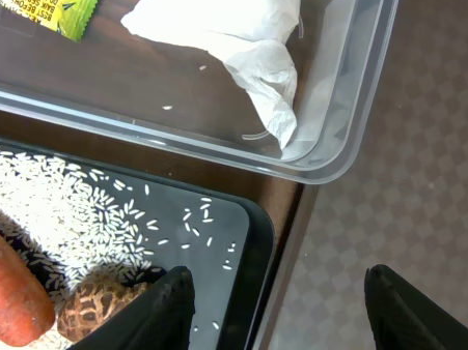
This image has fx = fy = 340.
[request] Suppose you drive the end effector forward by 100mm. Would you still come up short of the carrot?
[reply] No.
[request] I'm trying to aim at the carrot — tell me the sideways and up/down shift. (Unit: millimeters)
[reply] 144 to the left; 69 down
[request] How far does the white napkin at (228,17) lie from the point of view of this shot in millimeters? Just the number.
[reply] 205
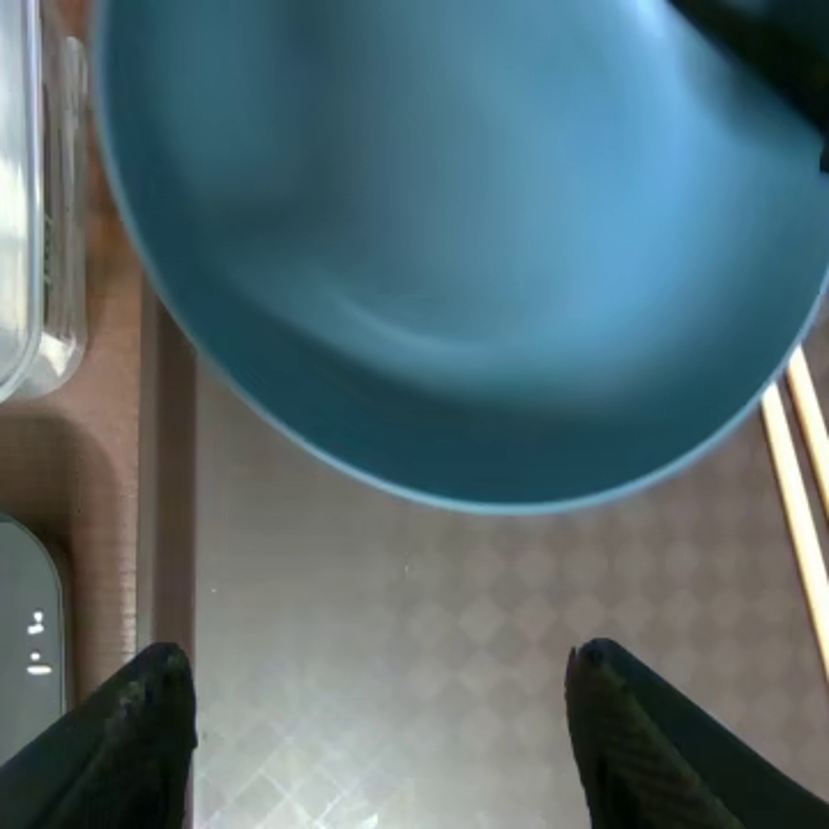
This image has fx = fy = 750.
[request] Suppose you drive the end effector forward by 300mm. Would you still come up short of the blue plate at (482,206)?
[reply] No.
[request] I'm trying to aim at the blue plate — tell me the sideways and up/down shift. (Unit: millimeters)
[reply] 33 to the right; 26 up
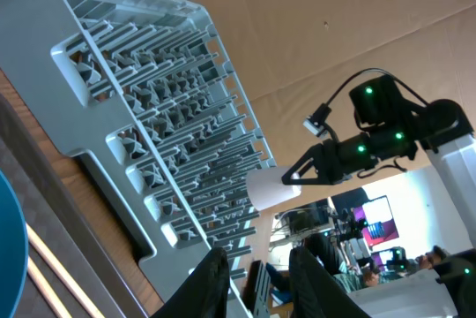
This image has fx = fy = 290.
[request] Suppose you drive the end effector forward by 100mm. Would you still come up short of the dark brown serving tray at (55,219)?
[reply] Yes.
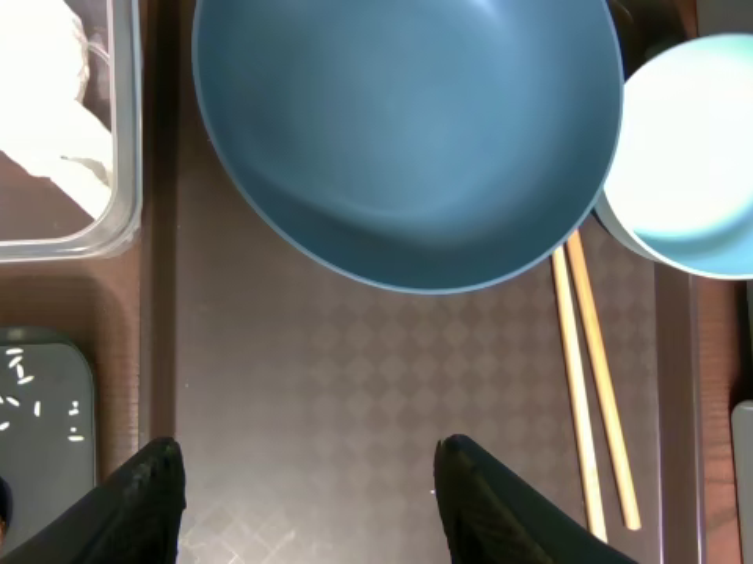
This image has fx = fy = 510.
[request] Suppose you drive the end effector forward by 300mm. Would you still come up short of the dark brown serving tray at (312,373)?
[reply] No.
